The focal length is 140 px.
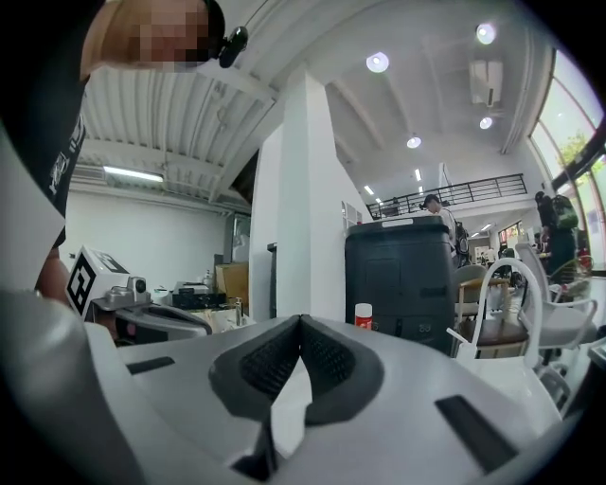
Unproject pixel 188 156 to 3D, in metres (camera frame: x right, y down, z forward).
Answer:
(-1.932, -1.470, 1.802)

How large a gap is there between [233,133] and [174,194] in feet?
7.782

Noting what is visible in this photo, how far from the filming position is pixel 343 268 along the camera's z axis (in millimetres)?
632

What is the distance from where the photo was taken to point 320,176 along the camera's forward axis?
0.579 metres

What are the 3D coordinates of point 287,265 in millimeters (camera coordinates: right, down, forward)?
(-65, 88, 567)

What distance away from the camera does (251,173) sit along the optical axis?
2222 millimetres

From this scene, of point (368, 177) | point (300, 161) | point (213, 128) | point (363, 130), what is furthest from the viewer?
point (368, 177)

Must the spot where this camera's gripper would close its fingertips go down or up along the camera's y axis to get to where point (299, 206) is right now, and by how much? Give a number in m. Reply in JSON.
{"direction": "up", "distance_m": 0.197}

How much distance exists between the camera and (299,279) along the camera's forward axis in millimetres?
512

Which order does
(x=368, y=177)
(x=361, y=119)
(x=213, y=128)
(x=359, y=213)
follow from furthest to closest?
(x=368, y=177) → (x=361, y=119) → (x=359, y=213) → (x=213, y=128)

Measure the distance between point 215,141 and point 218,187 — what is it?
1.000 m

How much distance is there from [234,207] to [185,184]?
1.259m

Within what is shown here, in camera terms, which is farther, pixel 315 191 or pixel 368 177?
pixel 368 177

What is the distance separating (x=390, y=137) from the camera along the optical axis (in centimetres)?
386.6

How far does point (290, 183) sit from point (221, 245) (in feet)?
11.516

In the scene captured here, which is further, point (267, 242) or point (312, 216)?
point (267, 242)

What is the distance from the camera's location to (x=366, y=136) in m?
3.848

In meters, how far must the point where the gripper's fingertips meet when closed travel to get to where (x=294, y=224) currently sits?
0.470

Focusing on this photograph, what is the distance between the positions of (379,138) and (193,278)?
277.17 inches

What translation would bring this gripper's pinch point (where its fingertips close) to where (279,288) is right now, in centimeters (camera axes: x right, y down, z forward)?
(-9.4, 13.6, 48.2)

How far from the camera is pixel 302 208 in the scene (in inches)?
21.01

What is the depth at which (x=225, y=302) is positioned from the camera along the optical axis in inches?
50.33

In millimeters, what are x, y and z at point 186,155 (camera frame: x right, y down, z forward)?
(-1971, -1479, 1768)

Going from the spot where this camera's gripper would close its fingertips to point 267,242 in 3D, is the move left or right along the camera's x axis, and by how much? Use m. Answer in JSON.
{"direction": "left", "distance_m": 0.378}

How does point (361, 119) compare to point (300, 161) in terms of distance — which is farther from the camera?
point (361, 119)

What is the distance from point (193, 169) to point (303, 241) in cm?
264.3

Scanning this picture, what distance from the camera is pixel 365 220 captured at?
303.5cm
